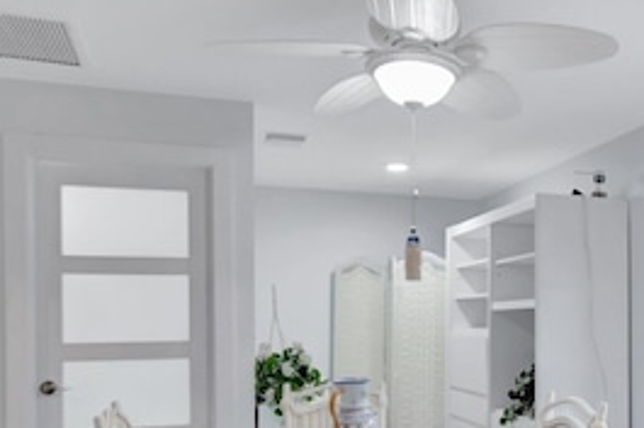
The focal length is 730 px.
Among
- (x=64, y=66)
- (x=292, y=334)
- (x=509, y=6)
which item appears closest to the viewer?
(x=509, y=6)

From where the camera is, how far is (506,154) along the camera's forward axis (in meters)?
4.73

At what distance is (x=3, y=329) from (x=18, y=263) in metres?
0.31

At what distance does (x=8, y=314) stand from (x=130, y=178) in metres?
0.84

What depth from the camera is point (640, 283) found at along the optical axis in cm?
390

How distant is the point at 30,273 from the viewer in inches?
147

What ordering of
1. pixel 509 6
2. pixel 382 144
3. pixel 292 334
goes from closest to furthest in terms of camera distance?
pixel 509 6 → pixel 382 144 → pixel 292 334

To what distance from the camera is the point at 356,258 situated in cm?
603

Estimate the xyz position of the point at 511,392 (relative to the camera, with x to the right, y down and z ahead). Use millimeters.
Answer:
(1170, 1101, 4319)

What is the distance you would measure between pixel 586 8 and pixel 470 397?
2.98m

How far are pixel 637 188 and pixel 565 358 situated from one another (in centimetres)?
107

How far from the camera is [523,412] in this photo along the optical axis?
13.7 ft

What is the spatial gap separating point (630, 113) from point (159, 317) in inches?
104

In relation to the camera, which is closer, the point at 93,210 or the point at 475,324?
the point at 93,210

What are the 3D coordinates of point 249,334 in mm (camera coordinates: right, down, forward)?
(-350, 620, 3814)

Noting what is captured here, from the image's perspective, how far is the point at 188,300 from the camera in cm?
387

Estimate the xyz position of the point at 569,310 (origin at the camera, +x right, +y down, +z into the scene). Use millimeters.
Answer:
(1400, 531, 3940)

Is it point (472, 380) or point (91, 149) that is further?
point (472, 380)

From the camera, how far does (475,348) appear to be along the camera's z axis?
4785 millimetres

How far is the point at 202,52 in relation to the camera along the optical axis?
3310 millimetres

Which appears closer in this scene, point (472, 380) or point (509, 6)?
point (509, 6)

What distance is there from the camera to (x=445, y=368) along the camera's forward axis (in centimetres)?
531

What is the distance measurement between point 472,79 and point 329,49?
47cm
